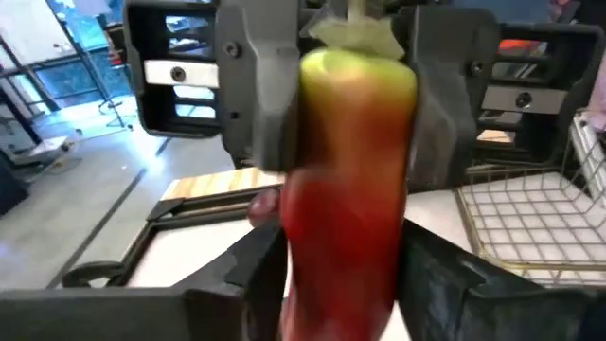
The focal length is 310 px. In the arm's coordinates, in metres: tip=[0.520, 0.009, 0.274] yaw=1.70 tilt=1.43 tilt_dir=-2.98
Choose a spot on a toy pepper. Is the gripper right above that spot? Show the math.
Toy pepper: at (346, 189)
Spot straight below the gripper: below the picture
Gap right in the picture ≈ 0.005 m
Gap up in the picture ≈ -0.020 m (as if seen from straight overhead; perspective puts the point's pixel above the landing spot)
Picture right, in the arm's axes = (cos(yaw), sin(yaw)) = (cos(1.70), sin(1.70)) = (-0.129, 0.992)
Picture up, in the arm's axes = (-sin(yaw), cos(yaw)) = (-0.992, -0.129)
Move = gap right × picture right + gap up × picture up = 0.005 × (-0.129, 0.992) + (-0.020) × (-0.992, -0.129) = (0.019, 0.008) m
Target = tip + move = (0.520, 0.009) + (0.019, 0.008) = (0.539, 0.017) m
Length of the move = √(0.019² + 0.008²) = 0.021 m
Lined up (within 0.02 m)? 0.021 ≥ 0.02, so no
